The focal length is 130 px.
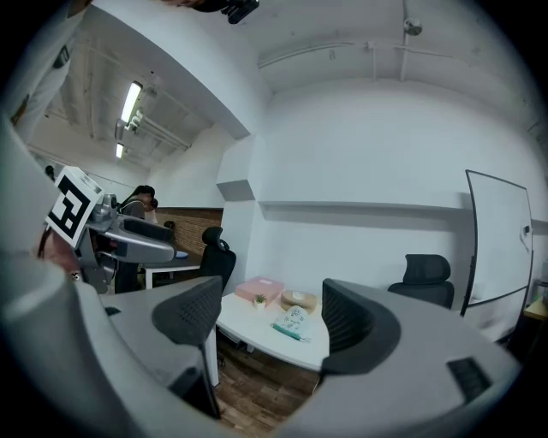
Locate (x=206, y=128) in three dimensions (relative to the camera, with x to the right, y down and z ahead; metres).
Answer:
(-1.369, -1.826, 2.205)

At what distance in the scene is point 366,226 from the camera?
2.836 feet

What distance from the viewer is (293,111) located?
1203 millimetres

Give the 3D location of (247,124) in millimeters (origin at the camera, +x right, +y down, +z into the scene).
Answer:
(-244, -905, 1098)

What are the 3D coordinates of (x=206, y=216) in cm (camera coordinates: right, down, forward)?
(-96.1, -0.8, 176.1)

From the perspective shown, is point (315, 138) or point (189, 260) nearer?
point (315, 138)

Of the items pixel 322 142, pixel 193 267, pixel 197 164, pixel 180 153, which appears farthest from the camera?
pixel 180 153

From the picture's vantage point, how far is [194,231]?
1.843 m

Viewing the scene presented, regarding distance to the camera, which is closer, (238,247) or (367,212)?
(367,212)

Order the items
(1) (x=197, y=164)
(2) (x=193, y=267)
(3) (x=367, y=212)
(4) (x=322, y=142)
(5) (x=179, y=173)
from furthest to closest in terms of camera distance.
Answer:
(5) (x=179, y=173) > (1) (x=197, y=164) > (2) (x=193, y=267) > (4) (x=322, y=142) > (3) (x=367, y=212)

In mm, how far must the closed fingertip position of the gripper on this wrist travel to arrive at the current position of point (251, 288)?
804

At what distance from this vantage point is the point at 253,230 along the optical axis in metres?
1.117

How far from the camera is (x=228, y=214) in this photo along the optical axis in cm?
127.0

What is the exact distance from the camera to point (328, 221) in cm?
100.4

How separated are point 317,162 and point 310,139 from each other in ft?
0.882

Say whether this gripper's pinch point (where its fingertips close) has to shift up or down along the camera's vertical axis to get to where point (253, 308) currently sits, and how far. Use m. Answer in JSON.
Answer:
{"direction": "down", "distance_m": 0.465}

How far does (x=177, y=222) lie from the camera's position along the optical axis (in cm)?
216.4

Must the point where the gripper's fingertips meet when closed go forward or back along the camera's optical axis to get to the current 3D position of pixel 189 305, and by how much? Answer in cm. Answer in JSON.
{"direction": "back", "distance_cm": 5.4}

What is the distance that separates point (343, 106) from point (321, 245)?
1.369m

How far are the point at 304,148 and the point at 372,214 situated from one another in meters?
0.790

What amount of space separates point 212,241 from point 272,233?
537 mm

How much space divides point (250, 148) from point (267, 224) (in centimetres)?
74.1

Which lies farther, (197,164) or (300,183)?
(197,164)

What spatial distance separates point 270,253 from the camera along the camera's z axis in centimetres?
117.6

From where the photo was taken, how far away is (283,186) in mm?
1068

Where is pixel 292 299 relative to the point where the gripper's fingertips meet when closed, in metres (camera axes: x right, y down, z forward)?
(0.118, 0.418, 0.544)

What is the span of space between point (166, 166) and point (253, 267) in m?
3.878
